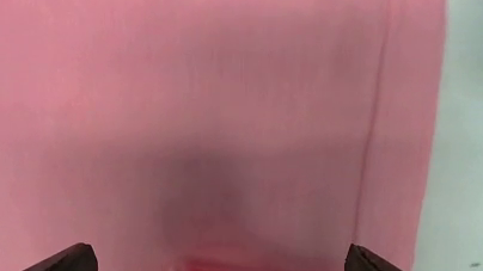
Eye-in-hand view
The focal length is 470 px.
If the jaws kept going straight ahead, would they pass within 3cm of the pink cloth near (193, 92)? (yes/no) yes
